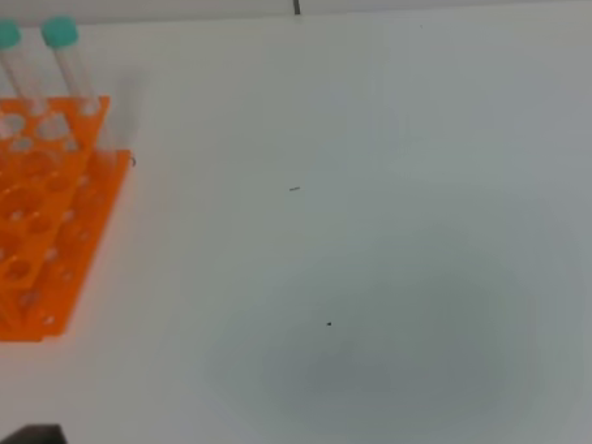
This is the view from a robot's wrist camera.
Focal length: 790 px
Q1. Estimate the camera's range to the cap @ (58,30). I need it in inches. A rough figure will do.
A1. 16 inches.

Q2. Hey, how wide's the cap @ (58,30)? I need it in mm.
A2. 17 millimetres.

